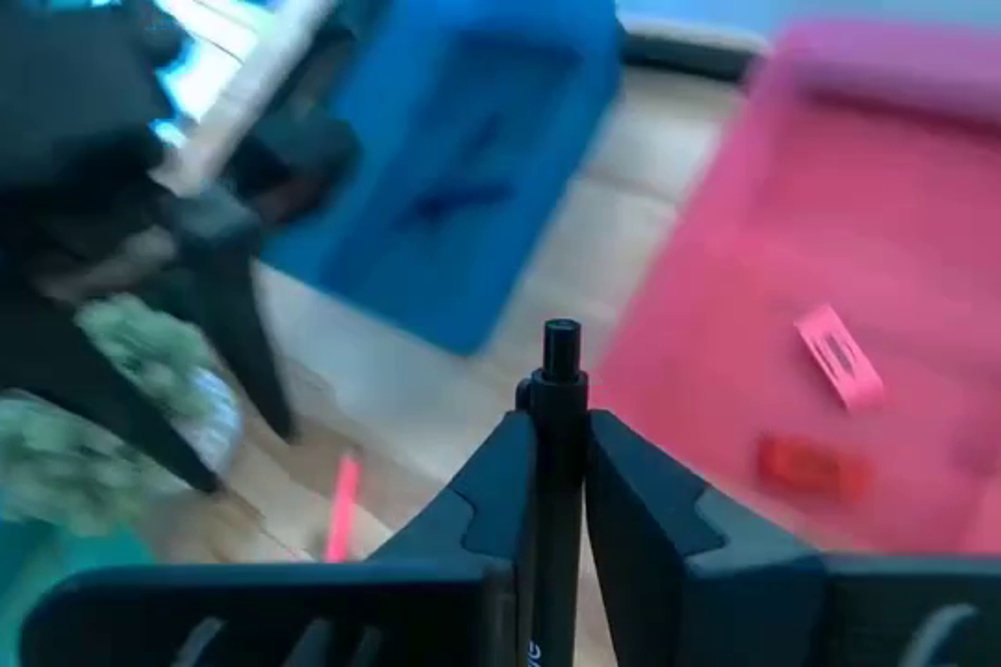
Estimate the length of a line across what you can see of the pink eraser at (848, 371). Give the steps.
Physical span ≈ 5.5 cm
Endpoints: (810, 314), (870, 405)
Apparent span = √((870 - 810)² + (405 - 314)²) = 109 px
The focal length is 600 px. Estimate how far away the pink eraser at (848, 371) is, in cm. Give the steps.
Distance = focal length · physical span / apparent span = 600 · 5.5 / 109 = 30.3 cm
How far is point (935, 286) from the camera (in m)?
0.316
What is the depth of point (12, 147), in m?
0.147
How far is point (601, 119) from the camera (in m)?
0.423
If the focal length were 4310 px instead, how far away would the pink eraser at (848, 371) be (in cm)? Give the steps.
Distance = focal length · physical span / apparent span = 4310 · 5.5 / 109 = 217.5 cm
